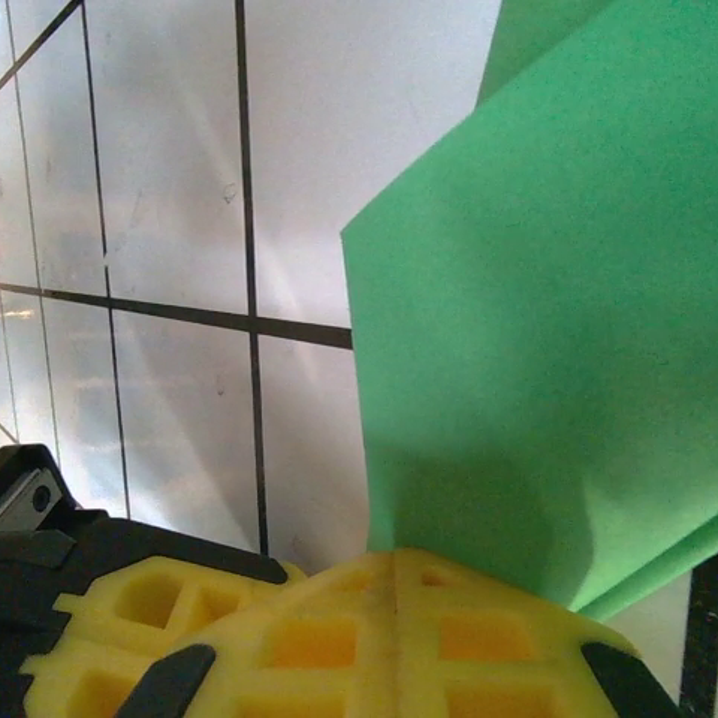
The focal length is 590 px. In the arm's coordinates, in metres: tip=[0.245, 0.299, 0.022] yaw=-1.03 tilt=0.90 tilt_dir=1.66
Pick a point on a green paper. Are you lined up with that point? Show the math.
Green paper: pixel (606, 287)
Spot straight below the gripper: (442, 562)
Gap right in the image ≈ 0.035 m
Gap up in the image ≈ 0.045 m
Image right, in the arm's axes = (cos(yaw), sin(yaw)) = (cos(-1.03), sin(-1.03)) = (0.515, -0.857)
Image up, in the arm's axes = (-sin(yaw), cos(yaw)) = (0.857, 0.515)
Move = gap right × image right + gap up × image up = 0.035 × (0.515, -0.857) + 0.045 × (0.857, 0.515) = (0.057, -0.007) m
New position = tip + move = (0.245, 0.299) + (0.057, -0.007) = (0.302, 0.292) m
Length of the move = √(0.057² + (-0.007)²) = 0.057 m
Lined up (within 0.02 m)? 0.057 ≥ 0.02, so no
